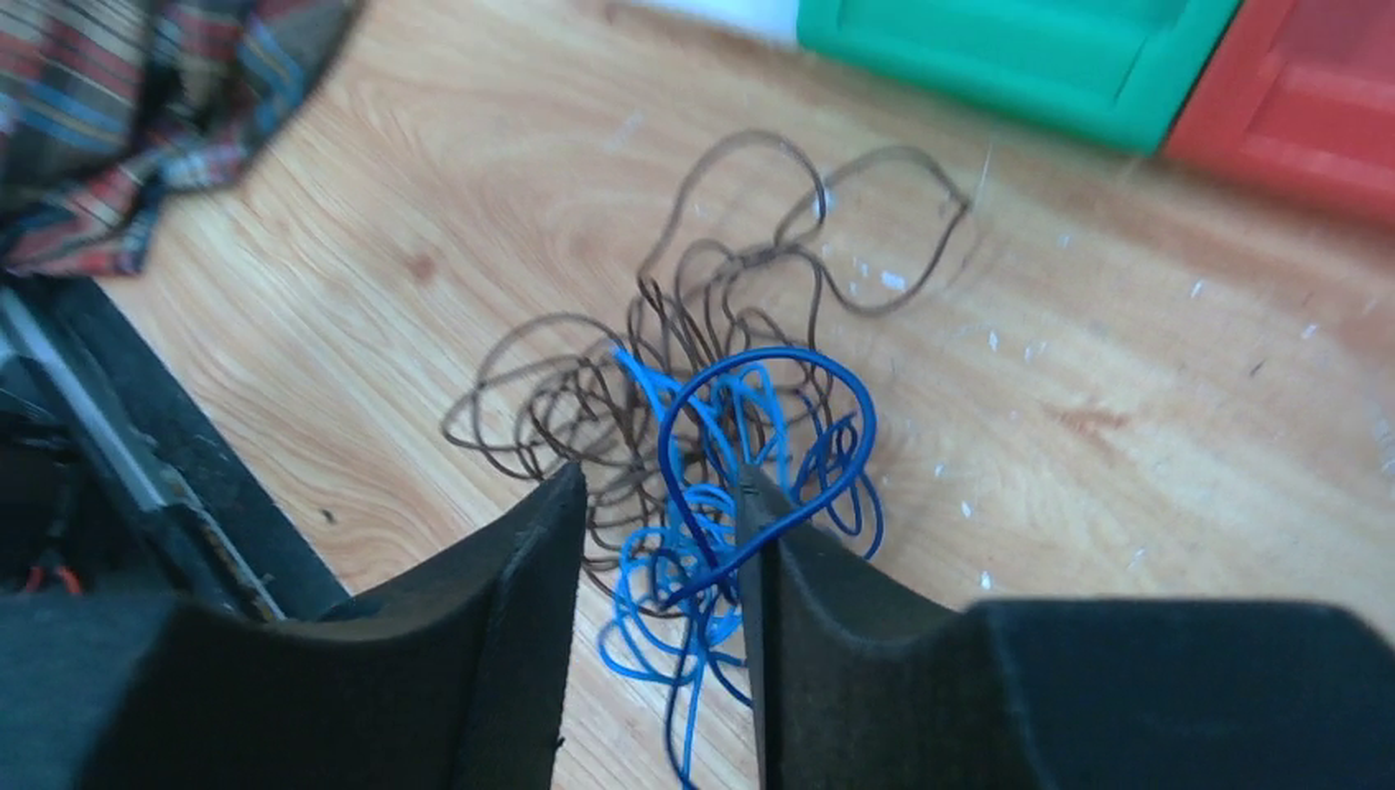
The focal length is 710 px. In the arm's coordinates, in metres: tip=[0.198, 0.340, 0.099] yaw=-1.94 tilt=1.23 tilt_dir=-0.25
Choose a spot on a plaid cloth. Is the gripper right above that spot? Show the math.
Plaid cloth: at (152, 86)
Where the gripper would land: (756, 541)
Gap right in the image ≈ -0.291 m
Gap up in the image ≈ 0.227 m
Image right, in the arm's axes = (cos(yaw), sin(yaw)) = (cos(-1.94), sin(-1.94)) = (-0.361, -0.933)
Image up, in the arm's axes = (-sin(yaw), cos(yaw)) = (0.933, -0.361)
Move = gap right * image right + gap up * image up = -0.291 * (-0.361, -0.933) + 0.227 * (0.933, -0.361) = (0.317, 0.190) m
New position = tip + move = (0.198, 0.340) + (0.317, 0.190) = (0.515, 0.530) m
Length of the move = sqrt(0.317^2 + 0.190^2) = 0.370 m
Lined up (within 0.02 m)? 0.370 >= 0.02, so no
